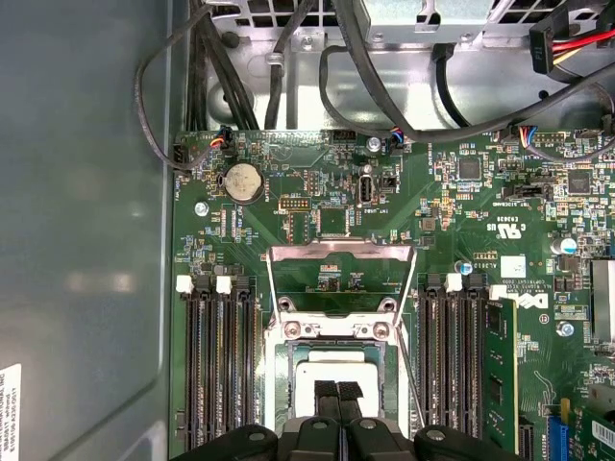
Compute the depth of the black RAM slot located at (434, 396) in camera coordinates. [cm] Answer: That's 19.9 centimetres.
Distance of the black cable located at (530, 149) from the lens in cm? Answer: Roughly 18.8 centimetres from the viewpoint.
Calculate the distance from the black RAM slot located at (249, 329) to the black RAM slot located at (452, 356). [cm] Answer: About 10.8 centimetres, straight-line.
